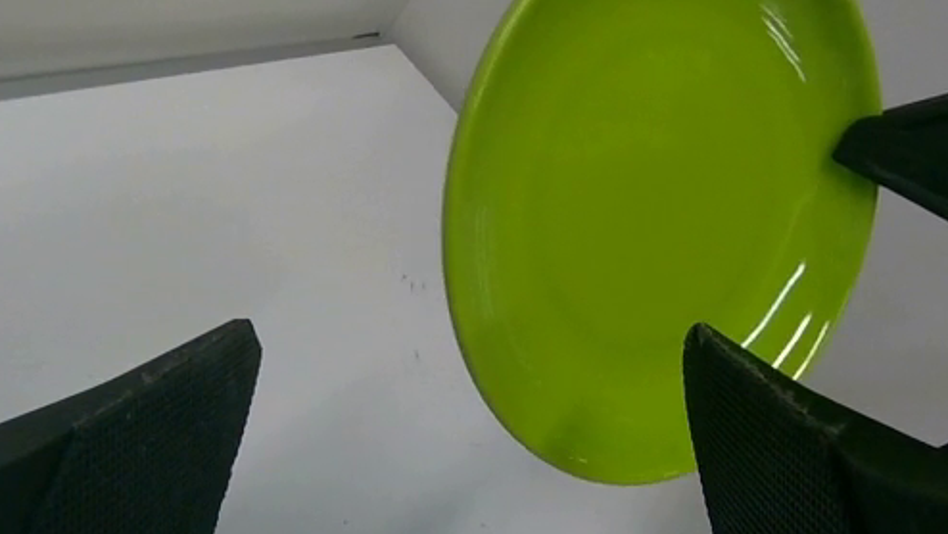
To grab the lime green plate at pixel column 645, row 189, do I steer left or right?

right

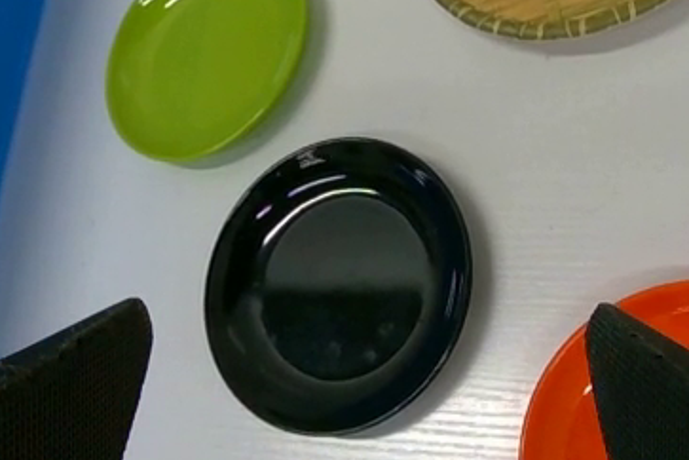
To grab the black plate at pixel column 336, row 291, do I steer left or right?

left

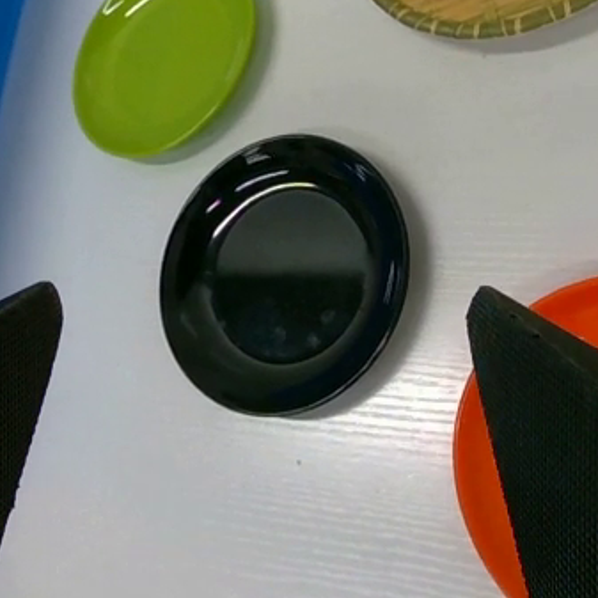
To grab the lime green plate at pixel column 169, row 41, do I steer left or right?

left

